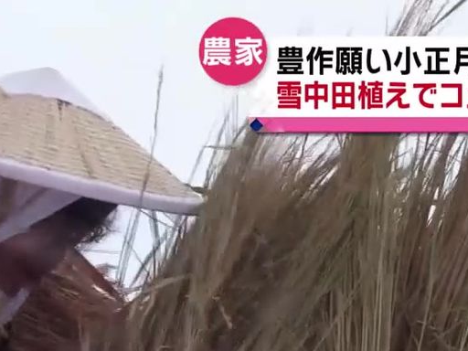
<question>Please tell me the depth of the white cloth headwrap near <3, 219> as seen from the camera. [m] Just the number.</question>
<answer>1.33</answer>
